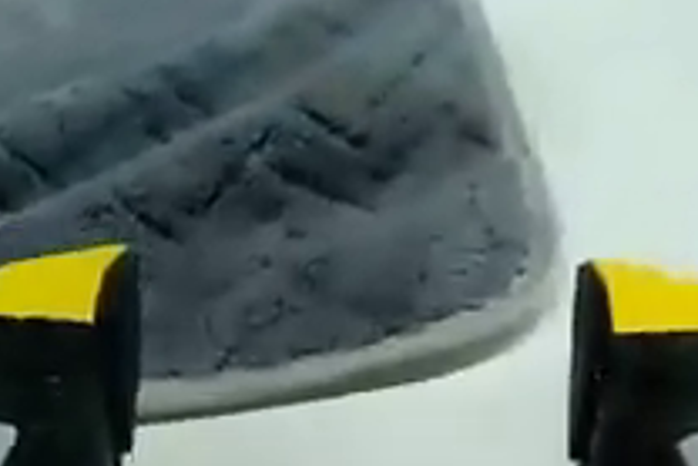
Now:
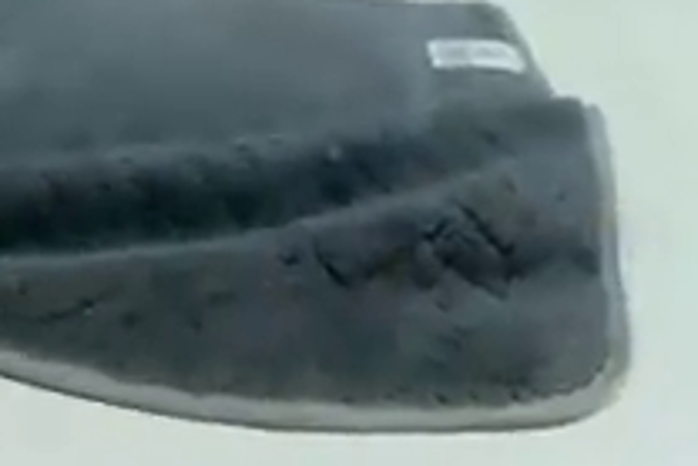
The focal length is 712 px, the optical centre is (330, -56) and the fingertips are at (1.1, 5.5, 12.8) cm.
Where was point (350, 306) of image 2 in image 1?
[183, 262]
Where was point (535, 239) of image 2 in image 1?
[395, 119]
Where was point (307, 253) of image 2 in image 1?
[112, 202]
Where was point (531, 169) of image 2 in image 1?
[381, 42]
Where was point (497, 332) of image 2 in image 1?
[367, 252]
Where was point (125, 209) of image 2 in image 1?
out of view
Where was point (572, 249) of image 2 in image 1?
[451, 121]
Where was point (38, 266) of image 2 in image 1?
out of view
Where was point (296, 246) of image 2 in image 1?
[100, 196]
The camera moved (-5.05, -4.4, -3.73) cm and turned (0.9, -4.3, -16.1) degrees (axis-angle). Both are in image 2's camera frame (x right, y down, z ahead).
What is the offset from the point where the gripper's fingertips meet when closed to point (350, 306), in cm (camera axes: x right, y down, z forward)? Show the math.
In image 1: (183, 262)
Lens distortion: too large to triangulate
Estimated depth ≈ 19.5 cm
Right of the camera ≈ 0.6 cm
Down from the camera ≈ 11.0 cm
Offset = (right, down, depth) - fingertips = (0.6, 11.0, 19.5) - (1.1, 5.5, 12.8) = (-0.5, 5.5, 6.7) cm
Is that point where the fingertips would close? no
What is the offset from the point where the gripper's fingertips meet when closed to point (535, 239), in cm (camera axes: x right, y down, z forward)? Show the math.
In image 1: (395, 119)
Lens distortion: too large to triangulate
Estimated depth ≈ 21.2 cm
Right of the camera ≈ 6.7 cm
Down from the camera ≈ 9.7 cm
Offset = (right, down, depth) - fingertips = (6.7, 9.7, 21.2) - (1.1, 5.5, 12.8) = (5.6, 4.2, 8.4) cm
Is that point where the fingertips would close? no
